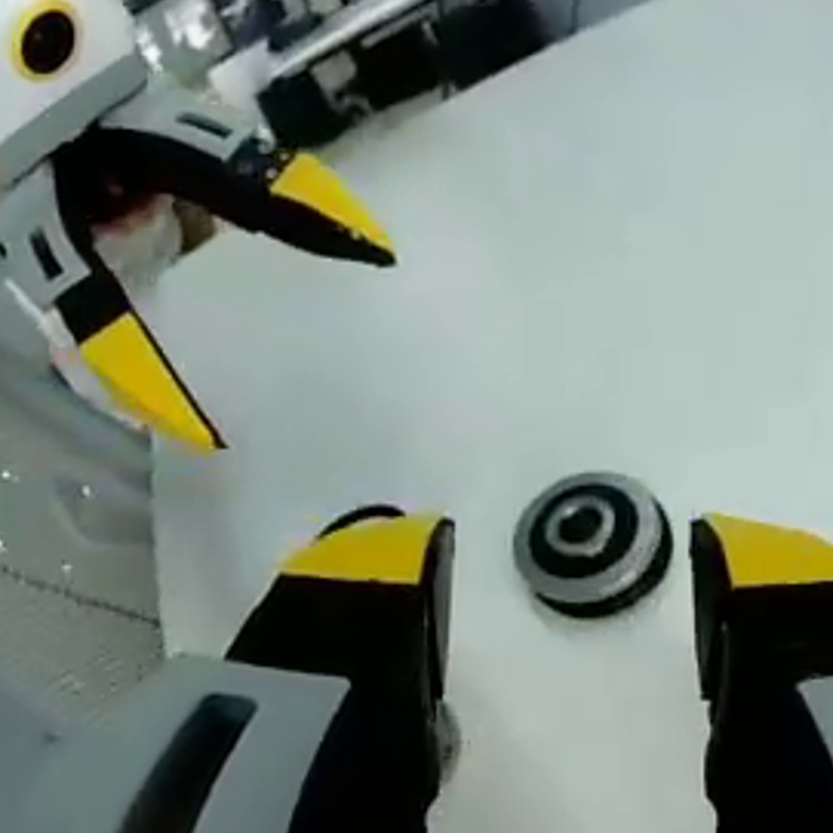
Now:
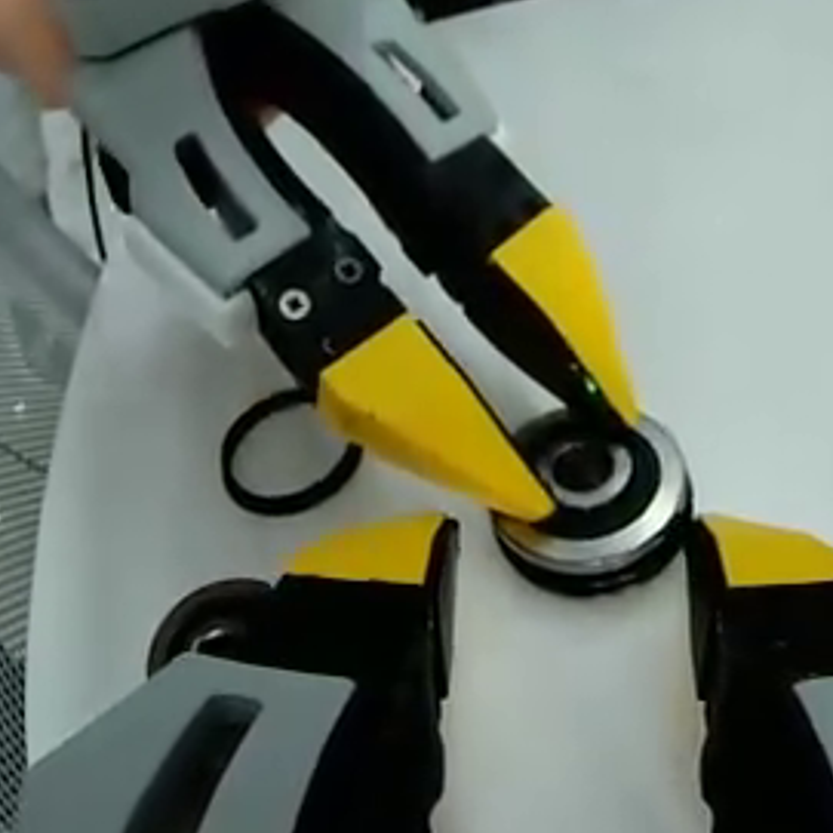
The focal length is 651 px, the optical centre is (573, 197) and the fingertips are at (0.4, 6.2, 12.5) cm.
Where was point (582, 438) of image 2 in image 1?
[577, 502]
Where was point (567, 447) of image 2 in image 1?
[566, 512]
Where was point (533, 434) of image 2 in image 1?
[540, 507]
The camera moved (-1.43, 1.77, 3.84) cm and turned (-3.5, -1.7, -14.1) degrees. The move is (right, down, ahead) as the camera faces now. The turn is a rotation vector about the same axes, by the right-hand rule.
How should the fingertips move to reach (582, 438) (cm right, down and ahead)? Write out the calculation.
In image 1: (577, 502)
Lens distortion: too large to triangulate
Depth by eye ≈ 13.2 cm
Right of the camera ≈ 0.2 cm
Down from the camera ≈ 5.1 cm
From the fingertips = (right, down, depth) - fingertips = (0.2, 5.1, 13.2) - (0.4, 6.2, 12.5) = (-0.2, -1.1, 0.7) cm
Between the fingers? maybe
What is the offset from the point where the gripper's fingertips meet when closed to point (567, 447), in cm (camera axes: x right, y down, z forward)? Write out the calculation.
In image 1: (566, 512)
Lens distortion: too large to triangulate
Depth by eye ≈ 13.1 cm
Right of the camera ≈ -0.1 cm
Down from the camera ≈ 5.3 cm
From the fingertips = (right, down, depth) - fingertips = (-0.1, 5.3, 13.1) - (0.4, 6.2, 12.5) = (-0.5, -0.9, 0.6) cm
Between the fingers? maybe
